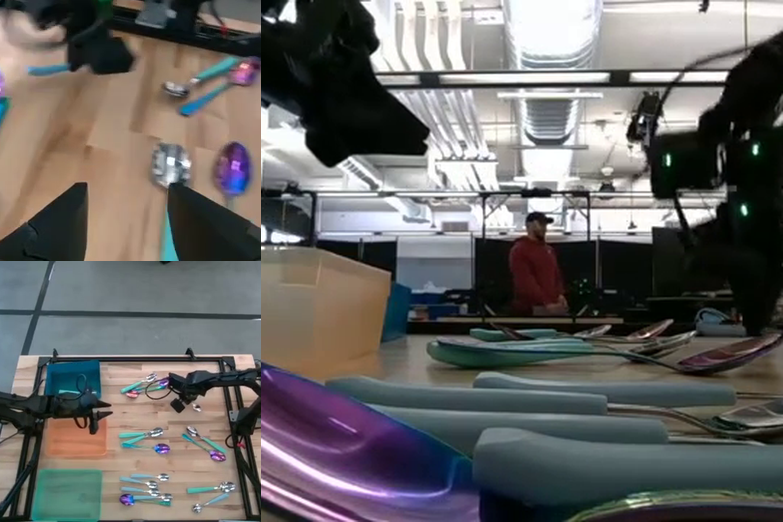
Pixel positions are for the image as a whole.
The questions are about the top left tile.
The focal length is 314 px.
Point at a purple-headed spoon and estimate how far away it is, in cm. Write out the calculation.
Location: (233, 166)
Edge pixels: (214, 166), (248, 182)
Apparent size = sqrt((248 - 214)^2 + (182 - 166)^2) = 38 px
True size ≈ 4.1 cm
Depth = focal length * true size / apparent size = 314 * 4.1 / 38 = 33.9 cm
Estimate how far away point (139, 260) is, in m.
0.281
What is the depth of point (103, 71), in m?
0.357
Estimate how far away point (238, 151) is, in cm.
36.4
